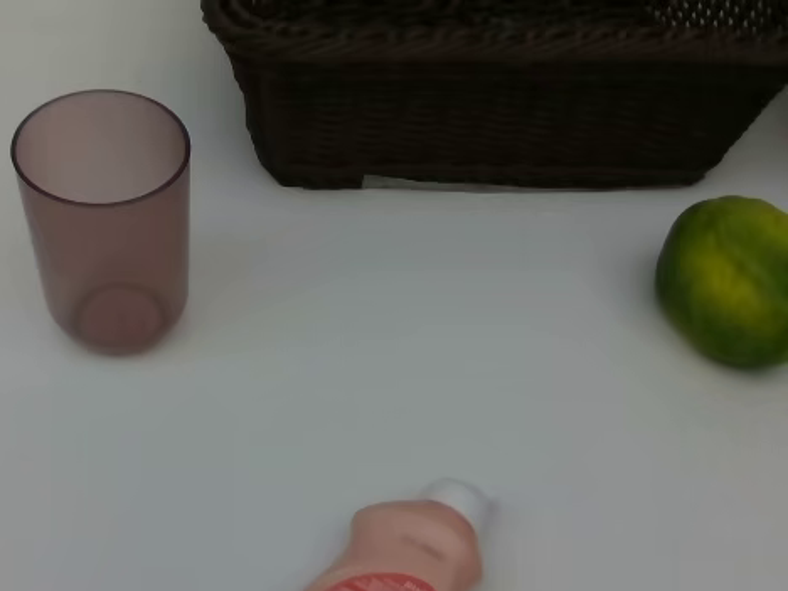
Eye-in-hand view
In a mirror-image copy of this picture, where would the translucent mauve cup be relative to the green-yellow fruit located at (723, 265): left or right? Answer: right
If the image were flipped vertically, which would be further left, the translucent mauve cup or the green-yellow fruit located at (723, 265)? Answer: the translucent mauve cup
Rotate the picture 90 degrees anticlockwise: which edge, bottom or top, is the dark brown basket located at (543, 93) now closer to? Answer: top
